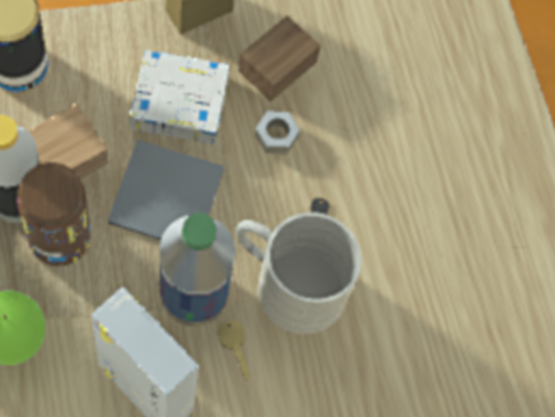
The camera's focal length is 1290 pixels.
Looking at this photo, what's the depth of the bottle at column 5, row 163, in m? Reply in plain English. -> The estimated depth of the bottle at column 5, row 163 from the camera is 1.17 m.
From this vantage point, how far off is the jar at column 55, row 214, in m? Reply in plain English. -> The camera is separated from the jar at column 55, row 214 by 1.17 m.
what is distance of the spot at column 3, row 364 to the camera
[m] Reply in plain English. -> The spot at column 3, row 364 lies at roughly 1.21 m from the camera.
What's the distance from my viewpoint to the spot at column 24, row 20, in m? Reply in plain English. -> Measured from the camera, the spot at column 24, row 20 is 1.24 m away.
How far away from the viewer does the spot at column 281, row 119 sit, in m? Reply in plain English. -> The depth of the spot at column 281, row 119 is 1.34 m.
how far is it the spot at column 37, row 48 to the jar at column 55, row 214
[m] Reply in plain English. -> The vector from the spot at column 37, row 48 to the jar at column 55, row 214 has a length of 0.21 m.
Find the depth of the spot at column 156, row 91. [m] Reply in plain English. -> From the lens, the spot at column 156, row 91 is about 1.33 m away.
Depth of the spot at column 165, row 312 from the viewer, in m? Reply in plain English. -> The depth at the spot at column 165, row 312 is 1.28 m.
